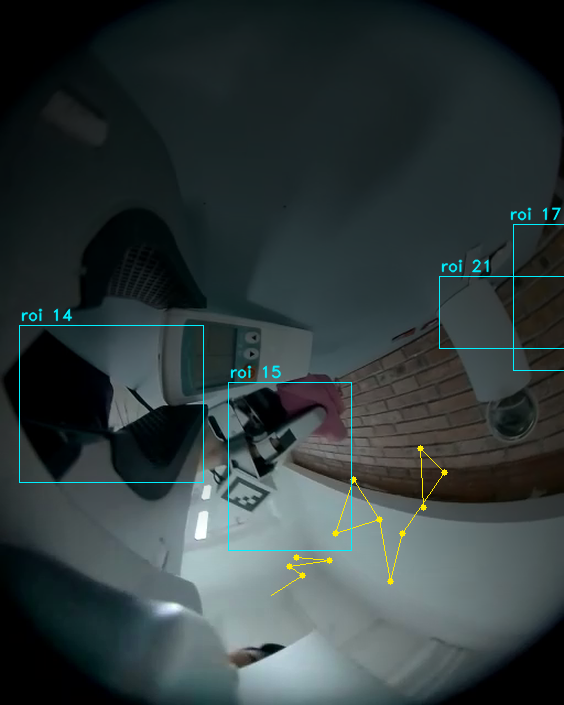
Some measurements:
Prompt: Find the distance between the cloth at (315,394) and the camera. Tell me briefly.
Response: 0.223 m or so.

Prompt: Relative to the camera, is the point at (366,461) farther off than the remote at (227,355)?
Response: yes

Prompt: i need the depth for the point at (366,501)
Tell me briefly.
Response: About 0.636 m from the camera.

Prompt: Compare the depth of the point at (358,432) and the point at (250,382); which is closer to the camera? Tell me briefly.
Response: The point at (250,382) is closer.

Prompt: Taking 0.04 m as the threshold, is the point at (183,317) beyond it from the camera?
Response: yes

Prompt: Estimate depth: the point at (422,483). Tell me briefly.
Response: The camera is 0.504 m from the point at (422,483).

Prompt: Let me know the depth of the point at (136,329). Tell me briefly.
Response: Maybe 0.109 m.

